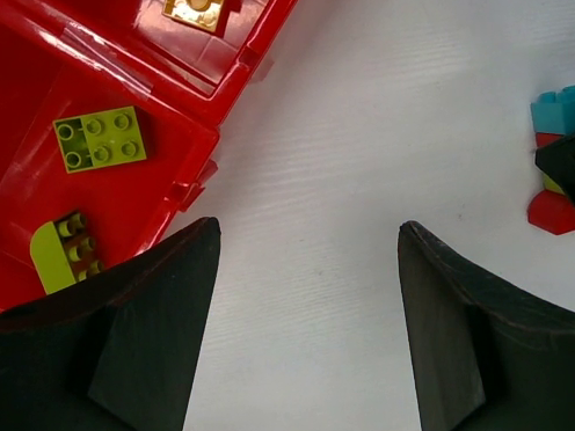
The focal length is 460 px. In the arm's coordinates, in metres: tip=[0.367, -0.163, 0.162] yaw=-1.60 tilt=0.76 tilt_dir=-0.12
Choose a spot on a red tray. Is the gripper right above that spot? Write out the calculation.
Red tray: at (65, 34)
Going straight down, the gripper lands at: (293, 175)
Error right in the image ≈ -0.102 m
Error up in the image ≈ 0.072 m
Image right, in the arm's axes = (cos(yaw), sin(yaw)) = (cos(-1.60), sin(-1.60)) = (-0.029, -1.000)
Image up, in the arm's axes = (-sin(yaw), cos(yaw)) = (1.000, -0.029)
Move = error right × image right + error up × image up = -0.102 × (-0.029, -1.000) + 0.072 × (1.000, -0.029) = (0.075, 0.100) m
Goal = tip + move = (0.367, -0.163) + (0.075, 0.100) = (0.442, -0.063) m
Length of the move = √(0.075² + 0.100²) = 0.125 m
Lined up (within 0.02 m)? 0.125 ≥ 0.02, so no
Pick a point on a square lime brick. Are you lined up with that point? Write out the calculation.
Square lime brick: at (99, 140)
Going straight down, the gripper lands at: (293, 175)
Error right in the image ≈ -0.113 m
Error up in the image ≈ 0.023 m
Image right, in the arm's axes = (cos(yaw), sin(yaw)) = (cos(-1.60), sin(-1.60)) = (-0.029, -1.000)
Image up, in the arm's axes = (-sin(yaw), cos(yaw)) = (1.000, -0.029)
Move = error right × image right + error up × image up = -0.113 × (-0.029, -1.000) + 0.023 × (1.000, -0.029) = (0.026, 0.112) m
Goal = tip + move = (0.367, -0.163) + (0.026, 0.112) = (0.393, -0.051) m
Length of the move = √(0.026² + 0.112²) = 0.115 m
Lined up (within 0.02 m)? 0.115 ≥ 0.02, so no
